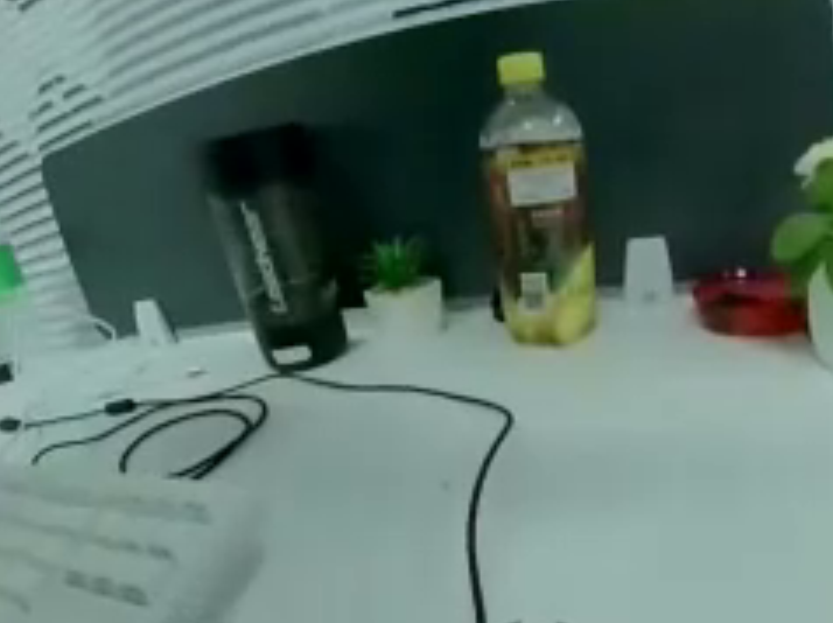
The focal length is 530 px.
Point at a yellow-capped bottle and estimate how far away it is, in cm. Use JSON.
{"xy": [537, 141], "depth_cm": 31.8}
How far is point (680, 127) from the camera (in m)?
0.37
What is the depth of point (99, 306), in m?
0.56
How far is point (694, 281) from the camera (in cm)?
42.3
